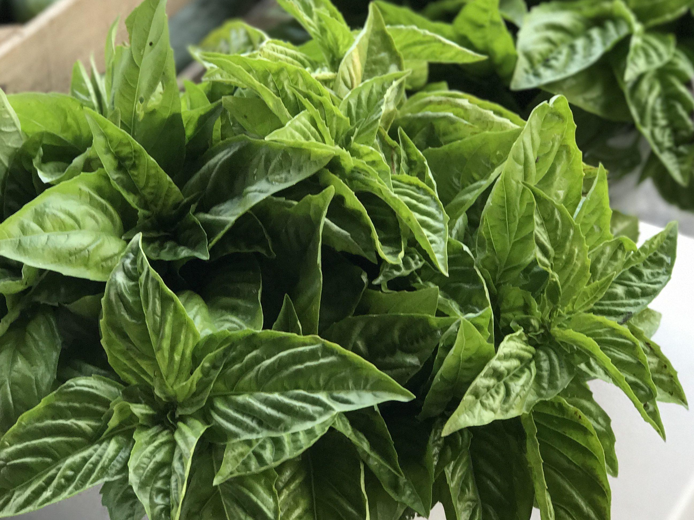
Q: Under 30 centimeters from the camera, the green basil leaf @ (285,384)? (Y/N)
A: N
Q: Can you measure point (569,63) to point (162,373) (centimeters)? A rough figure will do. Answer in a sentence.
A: From point (569,63) to point (162,373) it is 33 centimeters.
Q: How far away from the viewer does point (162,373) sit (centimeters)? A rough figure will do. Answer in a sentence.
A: The camera is separated from point (162,373) by 68 centimeters.
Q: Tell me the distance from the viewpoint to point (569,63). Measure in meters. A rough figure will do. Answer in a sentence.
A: The z-distance from the camera to point (569,63) is 0.89 meters.
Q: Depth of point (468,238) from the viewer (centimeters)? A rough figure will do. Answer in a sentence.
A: The z-distance from the camera to point (468,238) is 73 centimeters.
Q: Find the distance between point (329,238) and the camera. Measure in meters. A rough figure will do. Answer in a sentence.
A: The camera sees point (329,238) at a depth of 0.70 meters.
